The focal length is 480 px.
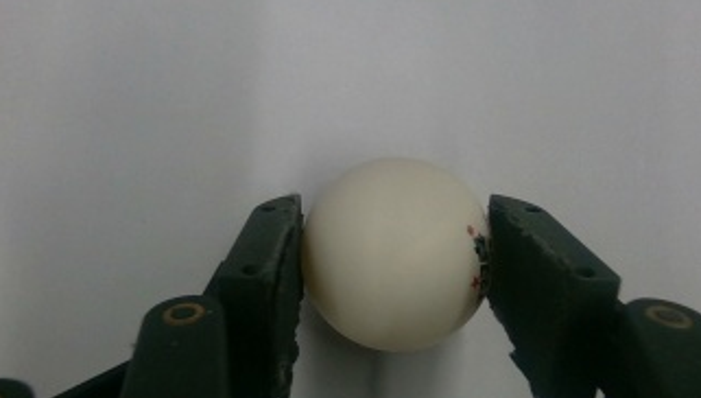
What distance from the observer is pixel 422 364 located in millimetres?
120

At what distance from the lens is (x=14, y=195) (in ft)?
0.406

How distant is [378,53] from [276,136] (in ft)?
0.118

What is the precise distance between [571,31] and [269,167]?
9.1cm

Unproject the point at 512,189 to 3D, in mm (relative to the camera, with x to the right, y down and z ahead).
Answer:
(43, -3, 126)

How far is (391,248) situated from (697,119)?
0.107 meters

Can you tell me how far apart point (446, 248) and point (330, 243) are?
0.020 meters

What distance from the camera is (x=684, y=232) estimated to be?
0.125 m

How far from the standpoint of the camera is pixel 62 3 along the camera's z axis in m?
0.129

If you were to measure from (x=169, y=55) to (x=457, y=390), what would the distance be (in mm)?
116

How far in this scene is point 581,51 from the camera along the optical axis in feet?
0.427

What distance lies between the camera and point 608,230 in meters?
0.125

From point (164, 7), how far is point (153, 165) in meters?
0.044

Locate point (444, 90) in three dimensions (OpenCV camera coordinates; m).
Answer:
(0.025, -0.029, 0.129)

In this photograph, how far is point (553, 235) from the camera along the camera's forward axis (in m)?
0.080

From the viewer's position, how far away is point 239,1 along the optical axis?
13.0cm

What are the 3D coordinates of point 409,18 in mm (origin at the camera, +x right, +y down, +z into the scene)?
(16, -50, 131)

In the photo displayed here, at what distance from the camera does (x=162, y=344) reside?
6.2 centimetres
